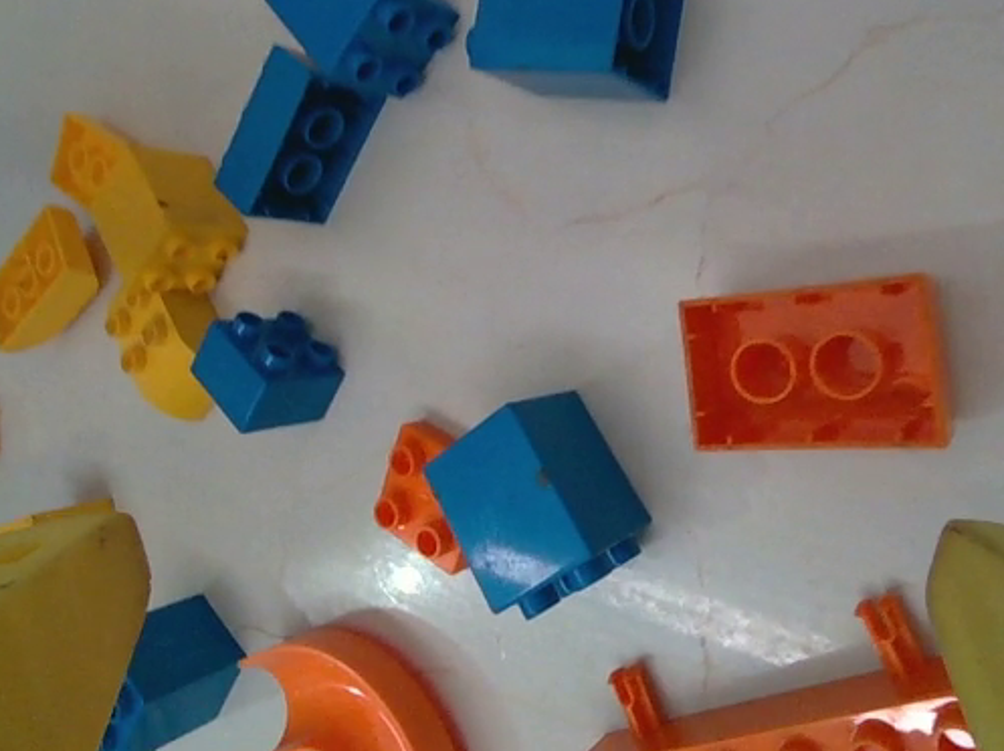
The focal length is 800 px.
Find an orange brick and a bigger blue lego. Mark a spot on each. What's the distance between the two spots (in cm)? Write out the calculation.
Orange brick: pixel (817, 364), depth ≈ 15.3 cm
Bigger blue lego: pixel (542, 509), depth ≈ 17.4 cm
Gap in the image plane ≈ 6.3 cm
Depth gap = 17.4 − 15.3 = 2.1 cm
Straight-line distance = √(gap in the image plane² + depth gap²) = √(6.3² + 2.1²) = 6.6 cm
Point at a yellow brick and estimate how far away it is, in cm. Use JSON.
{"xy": [43, 283], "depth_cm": 31.7}
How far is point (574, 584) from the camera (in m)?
0.18
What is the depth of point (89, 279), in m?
0.32
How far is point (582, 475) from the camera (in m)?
0.18
